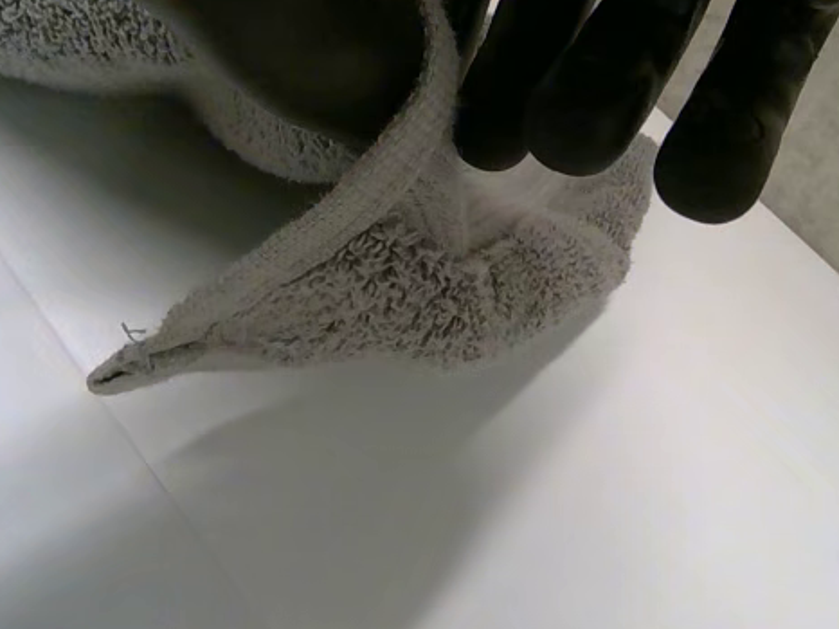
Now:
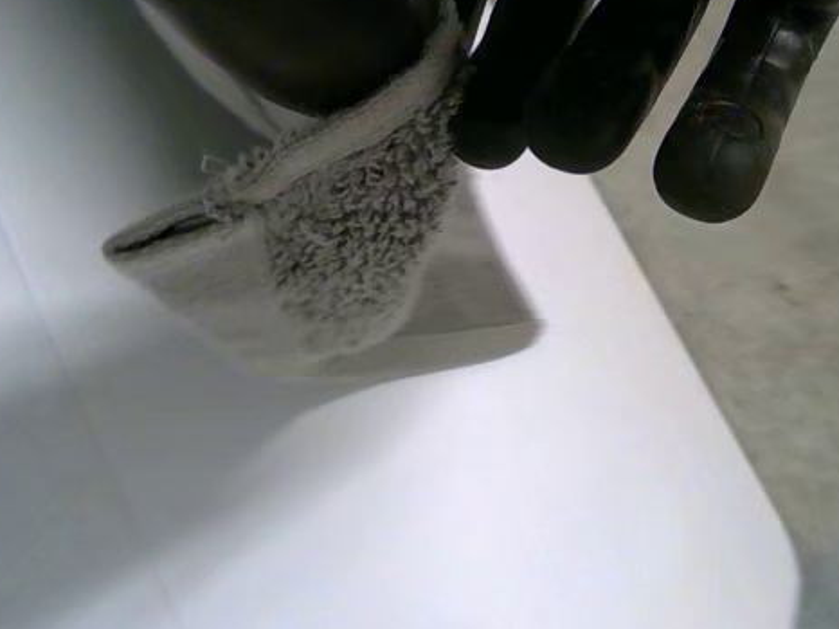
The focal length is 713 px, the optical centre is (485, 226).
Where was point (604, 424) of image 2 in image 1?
out of view
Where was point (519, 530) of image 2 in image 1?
out of view
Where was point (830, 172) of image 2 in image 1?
out of view
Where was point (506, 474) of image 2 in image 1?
[801, 545]
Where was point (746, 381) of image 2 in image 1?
out of view
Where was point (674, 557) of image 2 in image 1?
out of view
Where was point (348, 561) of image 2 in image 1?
out of view
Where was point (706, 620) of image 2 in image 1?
out of view
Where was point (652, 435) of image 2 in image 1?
out of view
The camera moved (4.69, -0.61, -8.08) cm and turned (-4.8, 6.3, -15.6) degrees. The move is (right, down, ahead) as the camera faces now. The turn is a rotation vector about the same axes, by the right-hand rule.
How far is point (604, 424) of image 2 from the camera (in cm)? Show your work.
Match in image 1: out of view, so can't triangulate
Estimated depth: about 48.7 cm
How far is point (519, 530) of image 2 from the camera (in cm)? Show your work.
Match in image 1: out of view, so can't triangulate
Estimated depth: about 36.7 cm
